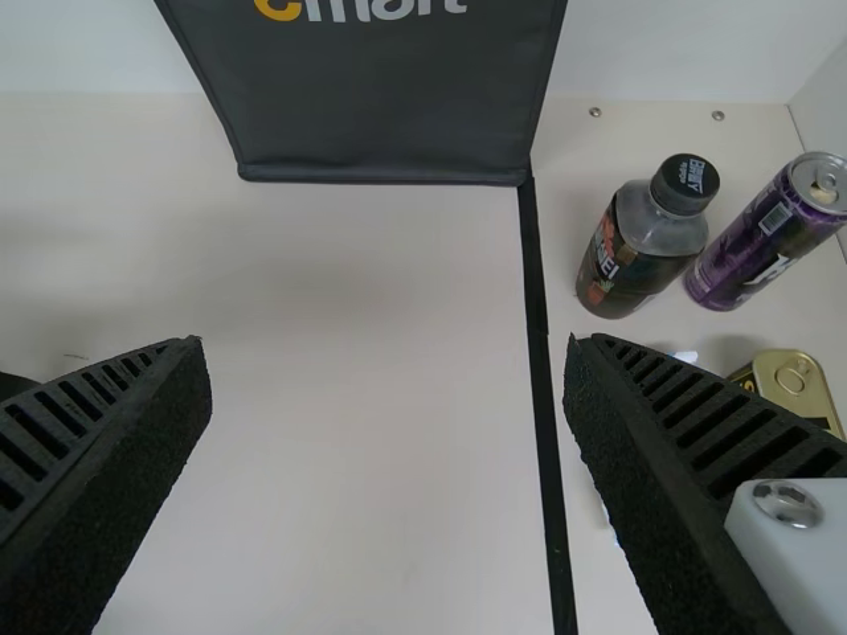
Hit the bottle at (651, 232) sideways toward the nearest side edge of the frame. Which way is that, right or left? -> right
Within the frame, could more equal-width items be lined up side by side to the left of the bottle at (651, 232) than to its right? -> yes
